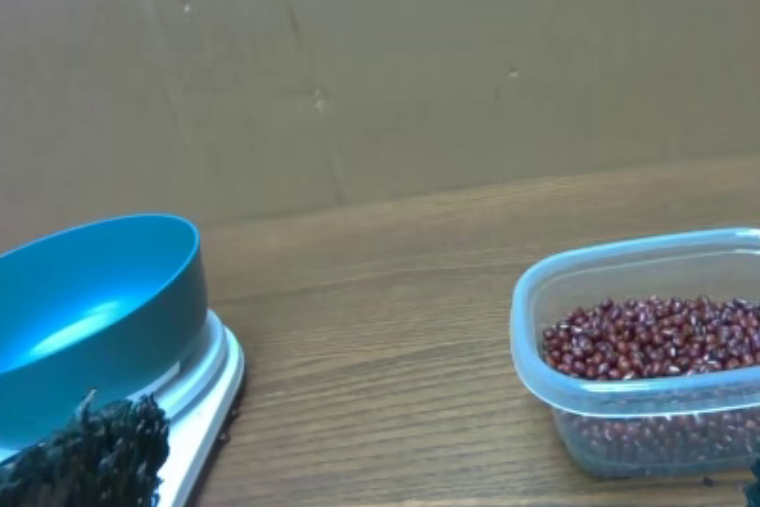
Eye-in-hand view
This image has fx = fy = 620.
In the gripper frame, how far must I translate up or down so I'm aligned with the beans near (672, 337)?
Down: 0.117 meters
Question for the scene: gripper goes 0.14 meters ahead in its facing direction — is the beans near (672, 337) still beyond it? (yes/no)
Yes
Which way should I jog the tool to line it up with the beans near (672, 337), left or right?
Right
